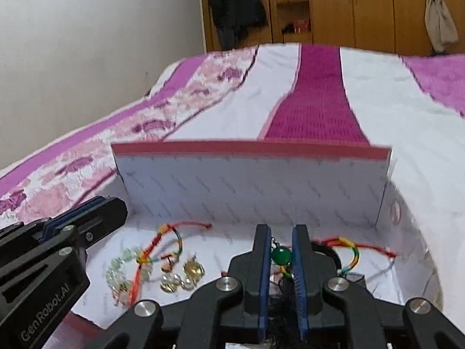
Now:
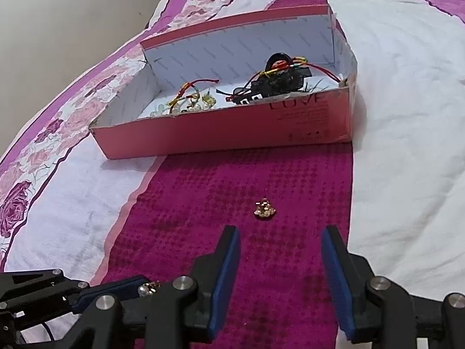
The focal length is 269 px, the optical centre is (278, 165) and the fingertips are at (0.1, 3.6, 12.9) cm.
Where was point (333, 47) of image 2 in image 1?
[380, 205]
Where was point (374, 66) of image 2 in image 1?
[433, 235]
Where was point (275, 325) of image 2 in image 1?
out of view
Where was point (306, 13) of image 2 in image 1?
[354, 155]
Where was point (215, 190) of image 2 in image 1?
out of view
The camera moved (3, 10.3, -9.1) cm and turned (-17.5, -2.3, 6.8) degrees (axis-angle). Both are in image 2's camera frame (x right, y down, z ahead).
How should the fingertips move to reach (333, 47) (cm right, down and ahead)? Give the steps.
Match in image 1: (380, 205)
Lens distortion: too large to triangulate
Depth by eye ≈ 31.0 cm
Right of the camera ≈ 6.8 cm
Down from the camera ≈ -14.8 cm
Offset = (right, down, depth) - fingertips = (6.8, -14.8, 31.0) - (0.1, 3.6, 12.9) = (6.7, -18.4, 18.1) cm
Would closing now pinch that exact spot? no
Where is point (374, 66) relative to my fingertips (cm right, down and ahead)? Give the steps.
Match in image 1: (433, 235)
Lens distortion: too large to triangulate
Depth by eye ≈ 29.8 cm
Right of the camera ≈ 11.7 cm
Down from the camera ≈ -12.0 cm
Offset = (right, down, depth) - fingertips = (11.7, -12.0, 29.8) - (0.1, 3.6, 12.9) = (11.6, -15.6, 16.9) cm
Would closing now pinch that exact spot? no
